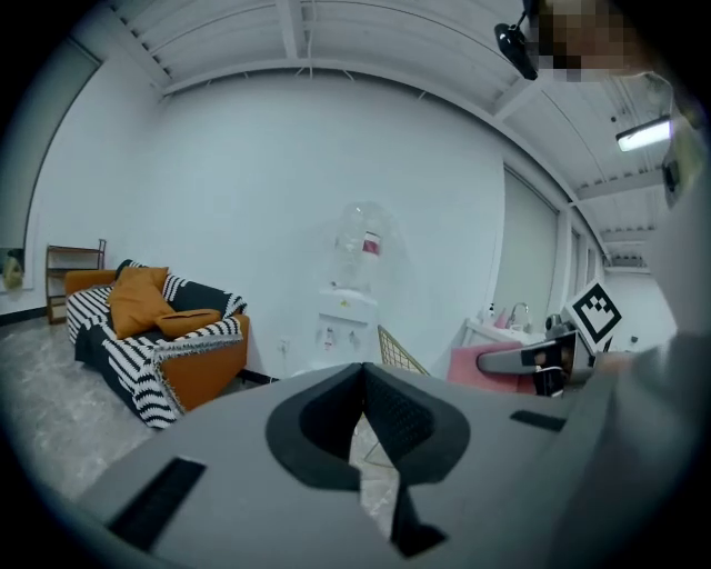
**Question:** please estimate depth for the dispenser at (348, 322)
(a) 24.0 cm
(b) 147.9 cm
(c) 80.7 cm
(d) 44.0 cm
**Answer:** (c)

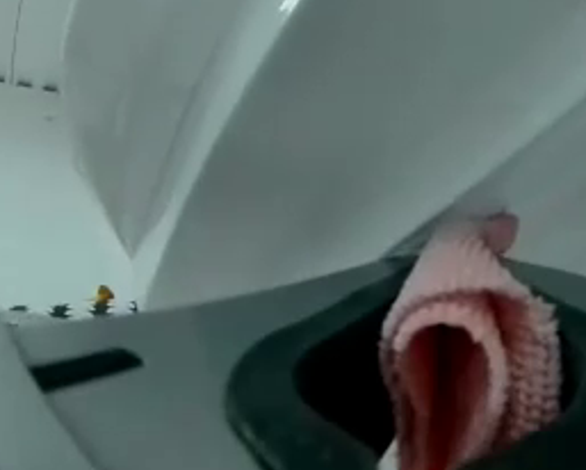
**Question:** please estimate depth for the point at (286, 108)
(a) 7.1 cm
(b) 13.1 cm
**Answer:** (a)

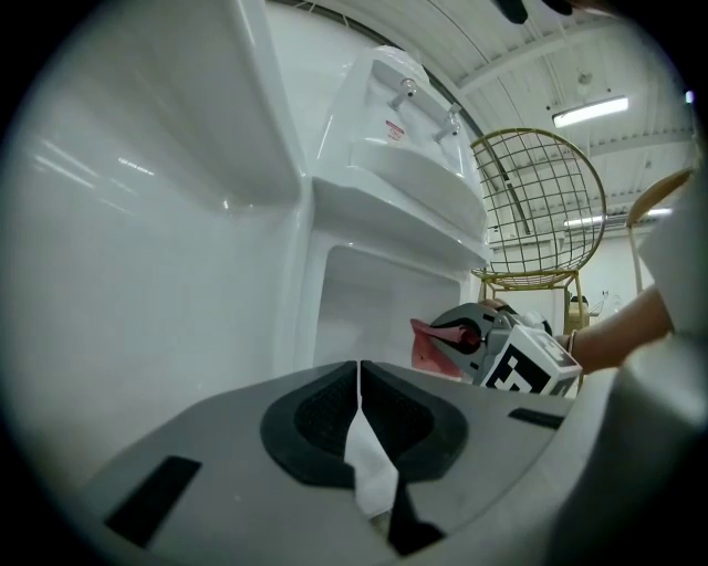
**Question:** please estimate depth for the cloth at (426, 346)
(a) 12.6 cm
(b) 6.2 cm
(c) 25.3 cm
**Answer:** (c)

